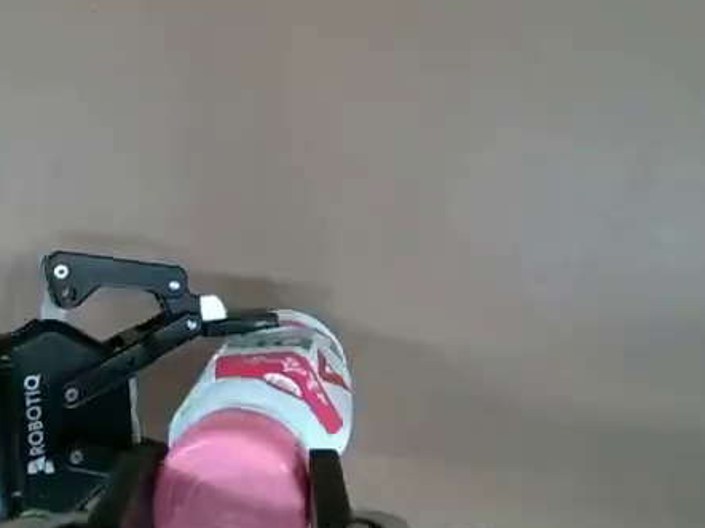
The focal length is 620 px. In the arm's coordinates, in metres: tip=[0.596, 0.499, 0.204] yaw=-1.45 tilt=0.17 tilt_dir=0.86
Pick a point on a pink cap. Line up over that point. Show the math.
Pink cap: pixel (230, 500)
Spot straight below the gripper: (234, 474)
Gap right in the picture ≈ 0.003 m
Gap up in the picture ≈ 0.001 m
Picture right, in the arm's axes = (cos(yaw), sin(yaw)) = (cos(-1.45), sin(-1.45)) = (0.121, -0.993)
Picture up, in the arm's axes = (-sin(yaw), cos(yaw)) = (0.993, 0.121)
Move = gap right × picture right + gap up × picture up = 0.003 × (0.121, -0.993) + 0.001 × (0.993, 0.121) = (0.001, -0.003) m
Target = tip + move = (0.596, 0.499) + (0.001, -0.003) = (0.597, 0.496) m
Distance to move = √(0.001² + (-0.003)²) = 0.003 m
Lined up before the move (within 0.02 m)? 0.003 < 0.02, so yes
